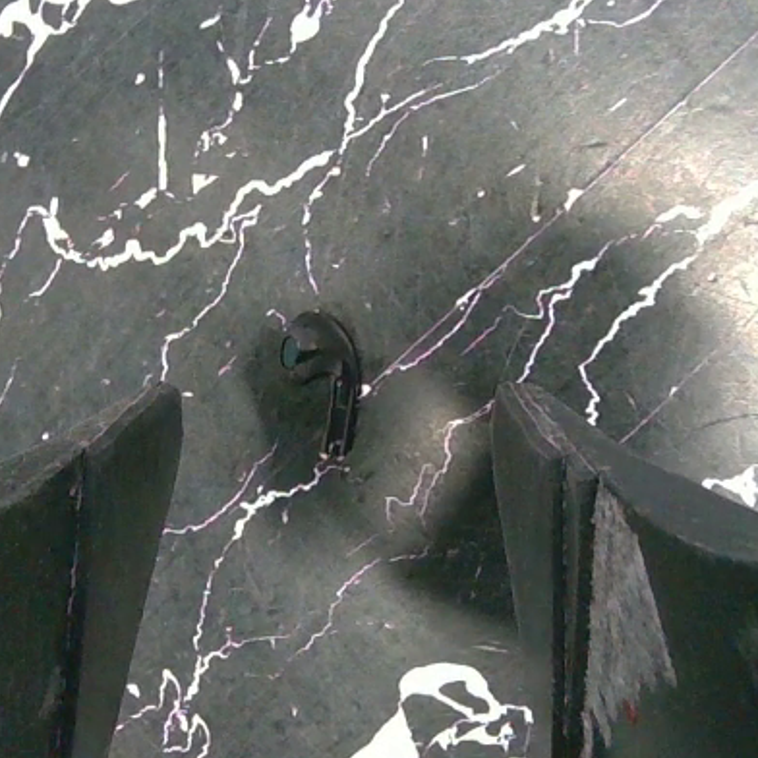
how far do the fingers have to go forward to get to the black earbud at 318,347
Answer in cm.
1.2 cm.
